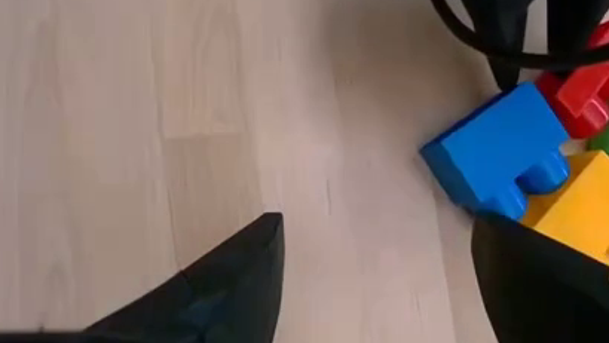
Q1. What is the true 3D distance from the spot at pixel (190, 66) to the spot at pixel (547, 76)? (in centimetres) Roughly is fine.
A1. The actual distance between the spot at pixel (190, 66) and the spot at pixel (547, 76) is close to 20 cm.

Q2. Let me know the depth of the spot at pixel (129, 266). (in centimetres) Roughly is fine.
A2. The z-distance from the camera to the spot at pixel (129, 266) is 24 cm.

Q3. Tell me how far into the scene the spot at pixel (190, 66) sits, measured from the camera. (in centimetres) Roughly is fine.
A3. The spot at pixel (190, 66) lies at roughly 26 cm from the camera.

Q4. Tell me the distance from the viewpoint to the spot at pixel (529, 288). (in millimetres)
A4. Seen from the camera, the spot at pixel (529, 288) lies at a depth of 79 mm.

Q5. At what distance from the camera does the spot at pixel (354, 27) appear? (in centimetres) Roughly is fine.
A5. Relative to the camera, the spot at pixel (354, 27) sits at a depth of 27 cm.

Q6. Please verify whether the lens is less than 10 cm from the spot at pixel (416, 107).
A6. no

